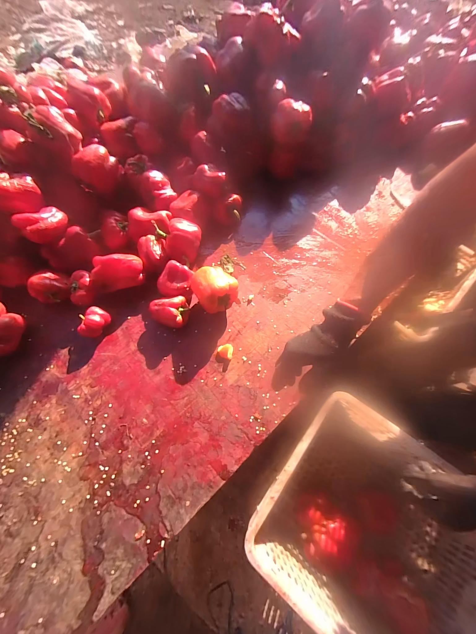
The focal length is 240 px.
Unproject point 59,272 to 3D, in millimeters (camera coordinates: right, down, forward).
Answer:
(-400, -100, 535)

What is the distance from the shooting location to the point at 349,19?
22.66 inches

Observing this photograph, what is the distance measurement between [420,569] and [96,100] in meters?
1.418

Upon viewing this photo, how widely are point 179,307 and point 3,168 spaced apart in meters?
0.446

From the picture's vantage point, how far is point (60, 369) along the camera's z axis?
1.538 feet

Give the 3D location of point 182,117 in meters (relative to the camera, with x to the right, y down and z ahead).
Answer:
(-0.133, -0.477, 0.570)

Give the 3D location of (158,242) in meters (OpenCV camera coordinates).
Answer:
(-0.176, -0.165, 0.531)

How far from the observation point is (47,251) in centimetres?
51.4

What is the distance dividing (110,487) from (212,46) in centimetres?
99.7

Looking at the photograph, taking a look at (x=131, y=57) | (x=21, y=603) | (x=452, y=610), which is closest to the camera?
(x=21, y=603)

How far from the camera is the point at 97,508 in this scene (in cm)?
38.8

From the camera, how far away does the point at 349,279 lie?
0.564m

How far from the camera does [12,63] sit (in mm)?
1567

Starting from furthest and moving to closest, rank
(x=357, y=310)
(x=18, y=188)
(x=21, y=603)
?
(x=18, y=188)
(x=21, y=603)
(x=357, y=310)

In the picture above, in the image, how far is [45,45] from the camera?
1.548 metres

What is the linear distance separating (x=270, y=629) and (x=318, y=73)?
141.8 cm

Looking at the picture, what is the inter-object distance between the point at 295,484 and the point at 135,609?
469 mm

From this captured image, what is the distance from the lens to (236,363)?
0.483m

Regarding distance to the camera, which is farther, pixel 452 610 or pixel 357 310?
pixel 452 610

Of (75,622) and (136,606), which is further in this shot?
(136,606)

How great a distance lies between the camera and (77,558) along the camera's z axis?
1.194ft

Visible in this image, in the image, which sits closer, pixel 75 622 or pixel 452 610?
pixel 75 622

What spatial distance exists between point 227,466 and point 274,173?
77.6 centimetres
